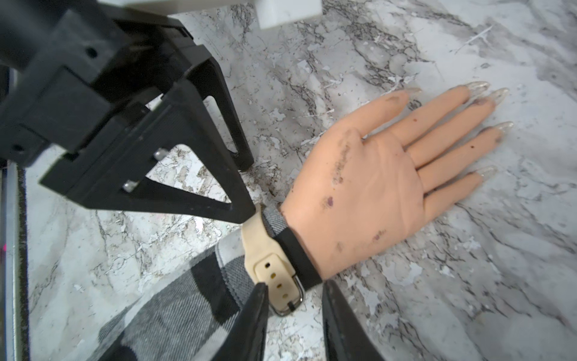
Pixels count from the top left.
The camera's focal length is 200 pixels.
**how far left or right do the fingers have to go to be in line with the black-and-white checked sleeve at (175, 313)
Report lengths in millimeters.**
59mm left

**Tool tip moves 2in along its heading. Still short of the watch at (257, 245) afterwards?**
No

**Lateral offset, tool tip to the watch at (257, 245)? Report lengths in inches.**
0.7in left

